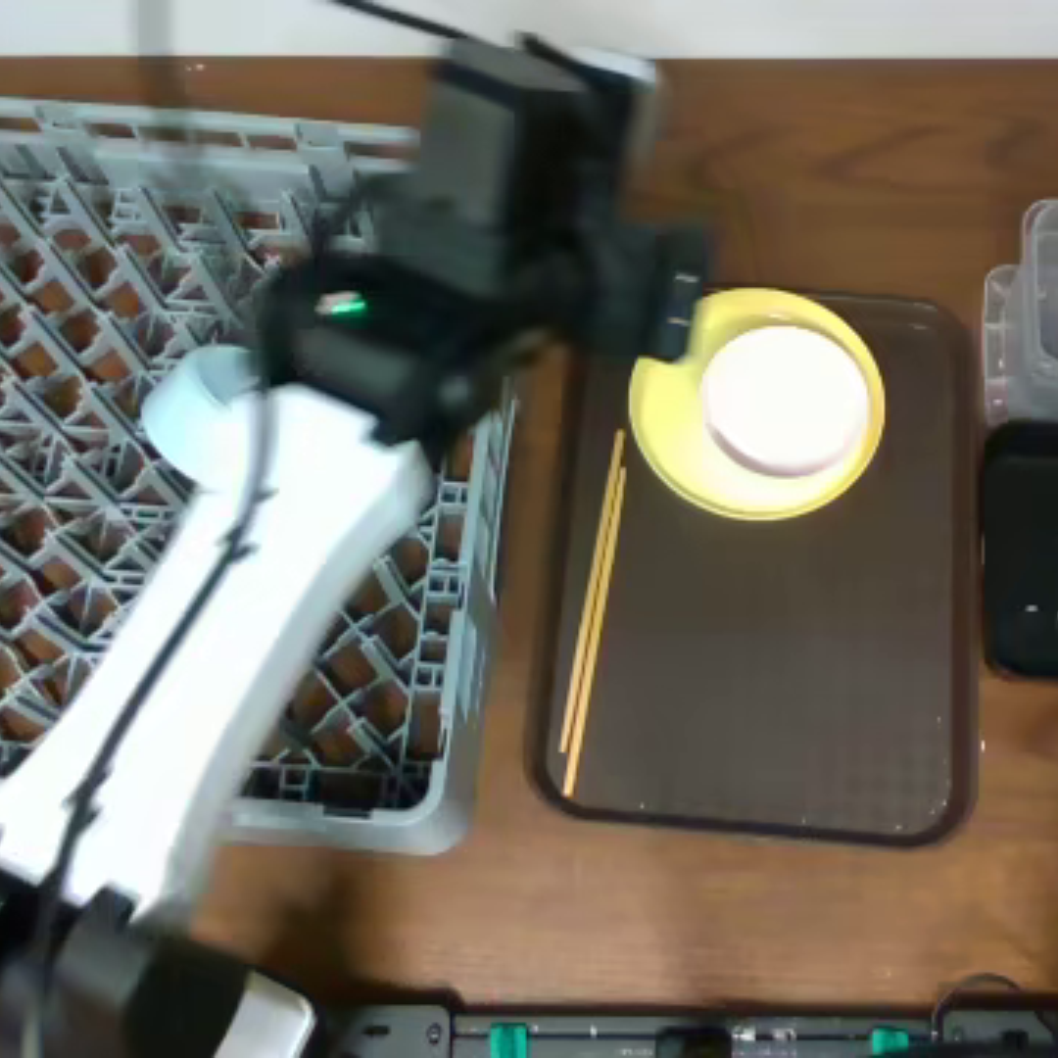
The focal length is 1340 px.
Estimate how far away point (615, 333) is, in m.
0.62
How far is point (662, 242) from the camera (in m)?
0.59
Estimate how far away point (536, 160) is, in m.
0.50
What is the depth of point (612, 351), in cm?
62.1
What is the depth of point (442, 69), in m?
0.47
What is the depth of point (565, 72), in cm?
51.6
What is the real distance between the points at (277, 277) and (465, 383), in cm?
8.1
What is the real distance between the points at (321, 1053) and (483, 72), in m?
0.50
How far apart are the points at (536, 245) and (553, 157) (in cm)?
6.1
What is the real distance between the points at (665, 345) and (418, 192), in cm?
17.3
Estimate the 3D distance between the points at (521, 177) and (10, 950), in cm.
32.4
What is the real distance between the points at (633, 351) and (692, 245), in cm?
5.5
